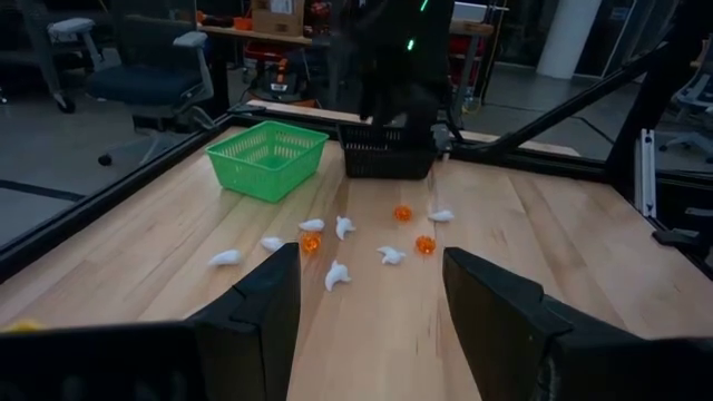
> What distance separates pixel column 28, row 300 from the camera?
0.302 metres
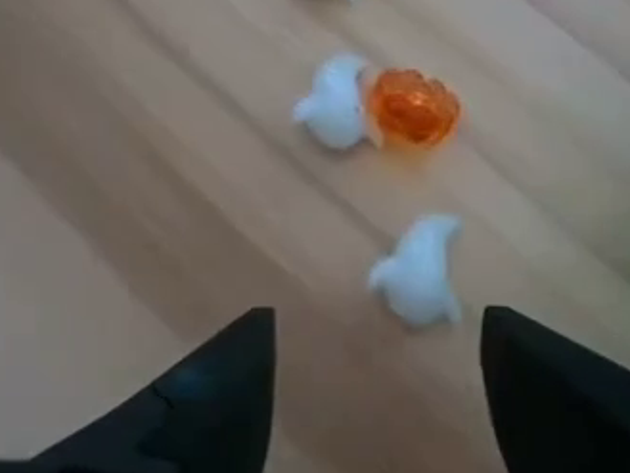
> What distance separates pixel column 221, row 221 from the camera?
0.152 metres
